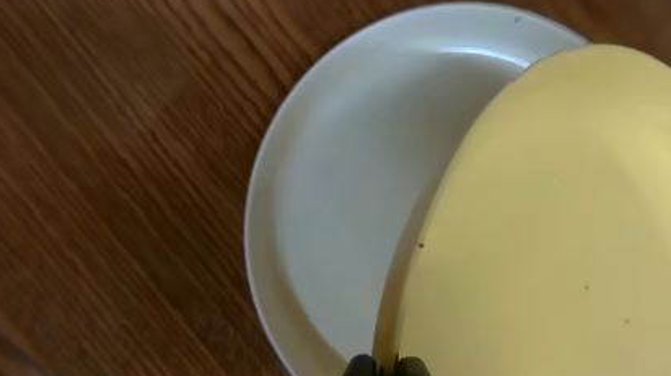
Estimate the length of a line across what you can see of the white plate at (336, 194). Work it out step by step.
Physical size ≈ 15.8 cm
Edges: (261, 321), (481, 4)
Size in the image = √((481 − 261)² + (321 − 4)²) = 386 px
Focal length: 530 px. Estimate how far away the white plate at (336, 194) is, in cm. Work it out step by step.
Depth = focal length × physical size ÷ size in the image = 530 × 15.8 ÷ 386 = 21.7 cm
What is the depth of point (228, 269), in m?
0.217
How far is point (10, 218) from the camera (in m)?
0.204
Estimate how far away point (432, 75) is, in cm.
23.2
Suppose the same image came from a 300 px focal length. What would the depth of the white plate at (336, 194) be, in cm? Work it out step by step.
Depth = focal length × physical size ÷ size in the image = 300 × 15.8 ÷ 386 = 12.3 cm
